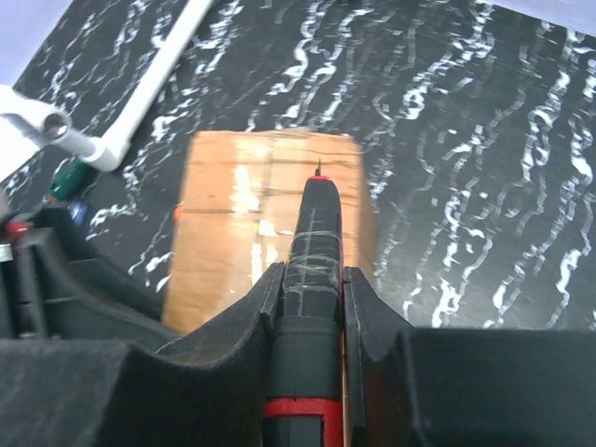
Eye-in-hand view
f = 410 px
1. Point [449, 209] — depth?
Roughly 47.4 cm from the viewpoint.
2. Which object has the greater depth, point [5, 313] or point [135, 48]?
Point [135, 48] is the more distant one.
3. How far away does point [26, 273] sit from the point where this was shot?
Estimated at 22.6 cm.
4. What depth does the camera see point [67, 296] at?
23.8 cm from the camera.
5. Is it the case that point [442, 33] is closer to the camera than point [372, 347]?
Nope.
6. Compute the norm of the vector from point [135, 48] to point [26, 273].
It comes to 50.0 cm.
